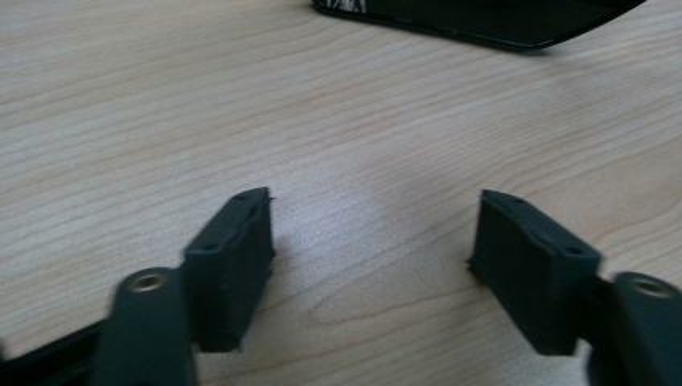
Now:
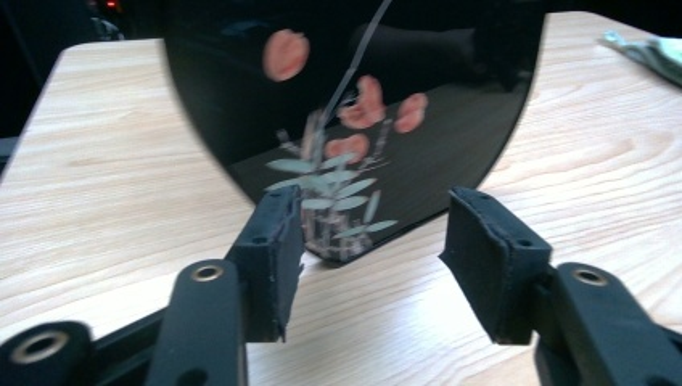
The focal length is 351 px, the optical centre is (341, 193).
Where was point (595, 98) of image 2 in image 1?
out of view
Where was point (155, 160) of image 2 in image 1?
out of view
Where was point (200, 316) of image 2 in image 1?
on the gripper
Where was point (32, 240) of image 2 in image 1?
out of view
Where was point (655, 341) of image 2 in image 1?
on the gripper
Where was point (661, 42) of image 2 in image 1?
out of view
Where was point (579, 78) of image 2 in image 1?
out of view
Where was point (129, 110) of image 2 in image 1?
out of view
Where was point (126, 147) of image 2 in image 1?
out of view
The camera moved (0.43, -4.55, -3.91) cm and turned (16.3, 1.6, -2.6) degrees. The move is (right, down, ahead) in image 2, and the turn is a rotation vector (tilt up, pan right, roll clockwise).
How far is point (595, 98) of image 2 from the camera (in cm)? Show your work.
Same point in image 1: out of view, so can't triangulate
Estimated depth ~ 36.4 cm
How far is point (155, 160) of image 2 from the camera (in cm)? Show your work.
Same point in image 1: out of view, so can't triangulate
Estimated depth ~ 24.8 cm
